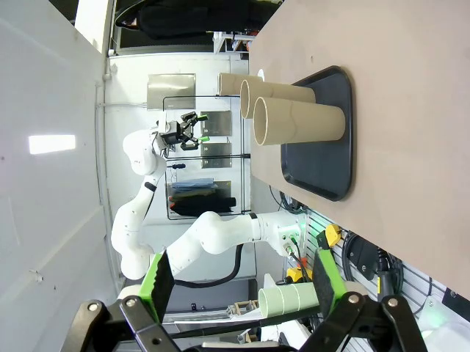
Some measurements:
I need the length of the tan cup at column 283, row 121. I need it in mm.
Roughly 171 mm at its longest.
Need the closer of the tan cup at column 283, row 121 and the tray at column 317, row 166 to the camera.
Closer: the tan cup
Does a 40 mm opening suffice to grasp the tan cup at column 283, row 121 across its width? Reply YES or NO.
NO
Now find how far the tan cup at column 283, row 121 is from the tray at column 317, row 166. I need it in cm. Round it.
Around 20 cm, point to point.
